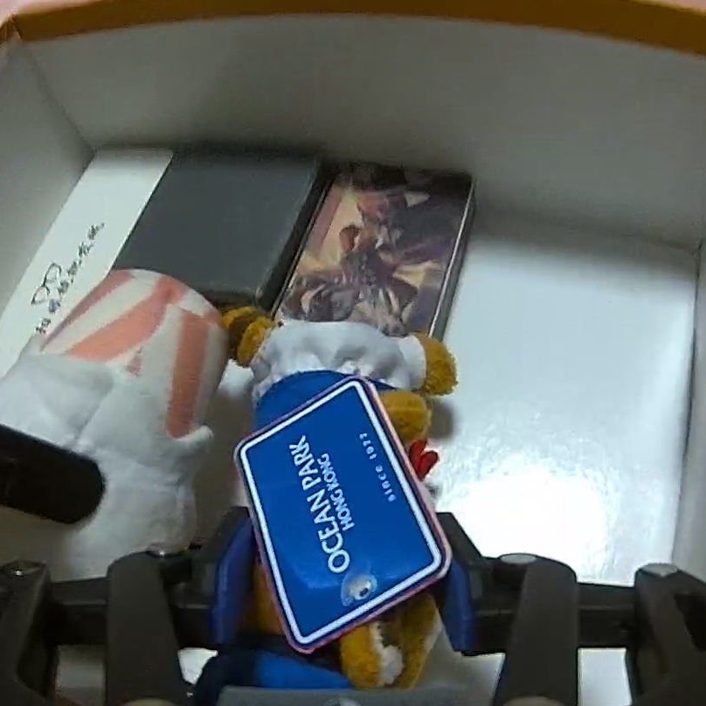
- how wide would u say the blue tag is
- approx. 3.5cm
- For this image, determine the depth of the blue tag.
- approx. 12.4cm
